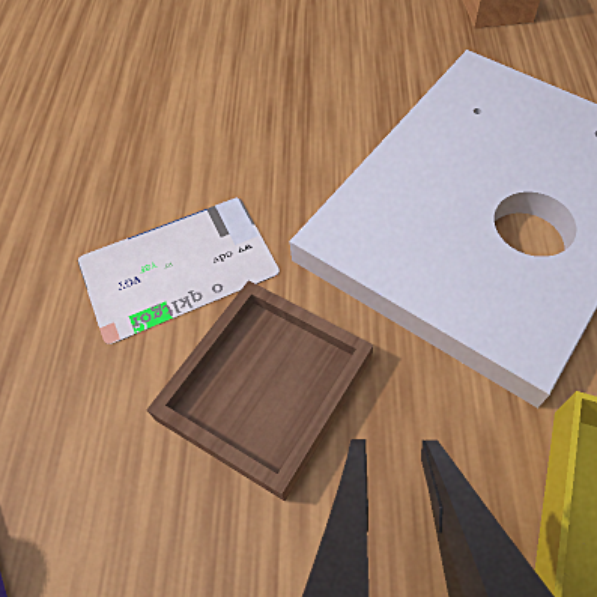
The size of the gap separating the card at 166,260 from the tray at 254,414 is 0.5 cm.
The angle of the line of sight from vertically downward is 31°.
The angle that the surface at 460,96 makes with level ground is 0°.
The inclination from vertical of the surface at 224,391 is 90°.
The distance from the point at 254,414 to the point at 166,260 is 9.4 cm.
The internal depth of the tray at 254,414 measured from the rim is 0.8 cm.
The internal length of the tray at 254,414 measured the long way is 6.0 cm.
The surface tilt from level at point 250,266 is 0°.
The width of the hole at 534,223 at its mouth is 3.9 cm.
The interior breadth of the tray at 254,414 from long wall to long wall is 5.4 cm.
